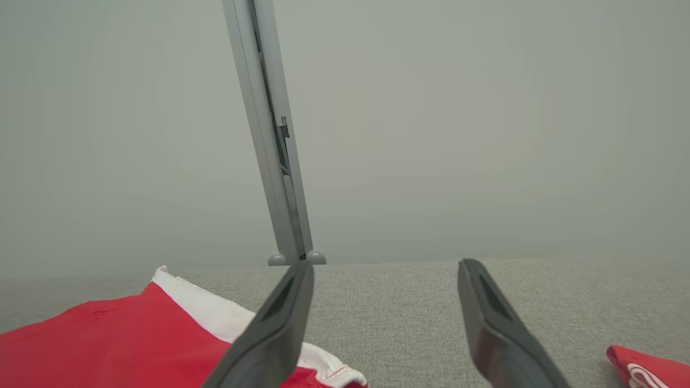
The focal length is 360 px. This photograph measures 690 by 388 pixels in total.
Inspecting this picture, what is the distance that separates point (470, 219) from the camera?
2.122 feet

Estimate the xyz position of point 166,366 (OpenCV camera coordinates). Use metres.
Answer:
(-0.126, 0.122, 0.250)

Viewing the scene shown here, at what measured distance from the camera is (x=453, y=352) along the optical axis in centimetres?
24.6

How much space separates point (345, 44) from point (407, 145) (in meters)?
0.187

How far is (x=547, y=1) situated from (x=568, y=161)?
0.803 feet

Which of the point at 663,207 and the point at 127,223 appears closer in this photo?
the point at 663,207

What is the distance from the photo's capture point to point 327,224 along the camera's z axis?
0.712 m

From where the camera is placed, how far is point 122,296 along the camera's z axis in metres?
0.393

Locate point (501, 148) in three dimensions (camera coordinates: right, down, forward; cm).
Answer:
(26.4, -7.7, 59.7)

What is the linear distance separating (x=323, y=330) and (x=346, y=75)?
445 millimetres

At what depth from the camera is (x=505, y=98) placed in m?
0.572

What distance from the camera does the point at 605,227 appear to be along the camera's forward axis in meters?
0.599

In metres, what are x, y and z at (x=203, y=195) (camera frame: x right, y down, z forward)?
(-0.272, 0.006, 0.723)

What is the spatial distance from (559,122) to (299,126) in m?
0.436

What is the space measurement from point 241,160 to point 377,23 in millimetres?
329

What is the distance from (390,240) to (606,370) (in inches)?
19.34

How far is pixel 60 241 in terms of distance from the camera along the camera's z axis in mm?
823

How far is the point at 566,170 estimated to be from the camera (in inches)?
23.00

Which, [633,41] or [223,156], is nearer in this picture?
[633,41]

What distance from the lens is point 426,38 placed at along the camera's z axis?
1.870 ft

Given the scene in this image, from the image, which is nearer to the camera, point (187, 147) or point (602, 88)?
point (602, 88)
